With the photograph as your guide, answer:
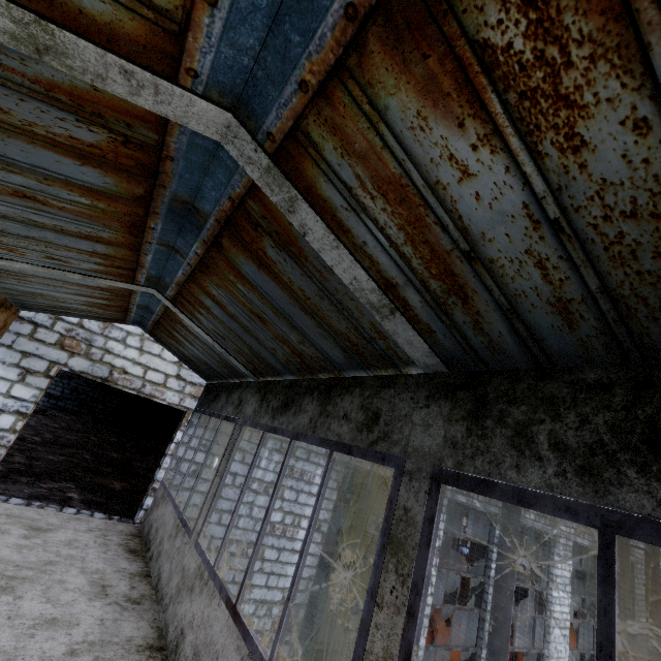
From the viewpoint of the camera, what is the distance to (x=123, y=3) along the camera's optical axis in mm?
1096

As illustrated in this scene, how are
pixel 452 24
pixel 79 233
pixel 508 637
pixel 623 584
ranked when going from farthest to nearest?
pixel 623 584
pixel 508 637
pixel 79 233
pixel 452 24

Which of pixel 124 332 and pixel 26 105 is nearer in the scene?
pixel 26 105

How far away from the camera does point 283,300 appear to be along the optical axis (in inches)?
101

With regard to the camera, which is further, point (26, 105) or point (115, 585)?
point (115, 585)

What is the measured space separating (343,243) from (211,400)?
5.46m

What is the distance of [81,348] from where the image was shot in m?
6.21

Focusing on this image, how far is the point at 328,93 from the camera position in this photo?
120 centimetres

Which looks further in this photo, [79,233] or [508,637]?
[508,637]

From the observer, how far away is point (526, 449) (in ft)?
4.93

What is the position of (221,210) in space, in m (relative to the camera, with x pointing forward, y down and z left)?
(2.11, -0.77, 0.70)

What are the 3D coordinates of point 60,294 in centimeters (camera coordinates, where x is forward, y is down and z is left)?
(468, -50, 382)

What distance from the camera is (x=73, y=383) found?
67.1ft

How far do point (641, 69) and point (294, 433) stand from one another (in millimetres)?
3137

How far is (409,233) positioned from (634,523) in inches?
52.5

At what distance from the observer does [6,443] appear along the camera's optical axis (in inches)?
216

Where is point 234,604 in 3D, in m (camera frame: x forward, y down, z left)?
(2.76, 2.29, 0.80)

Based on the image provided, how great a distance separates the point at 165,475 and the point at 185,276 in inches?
201

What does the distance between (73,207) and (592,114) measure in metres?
2.95

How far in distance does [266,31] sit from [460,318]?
1429 millimetres

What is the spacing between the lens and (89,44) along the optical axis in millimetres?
1213

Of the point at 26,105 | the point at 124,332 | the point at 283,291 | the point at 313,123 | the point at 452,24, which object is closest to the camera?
the point at 452,24

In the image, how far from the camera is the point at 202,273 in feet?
9.87
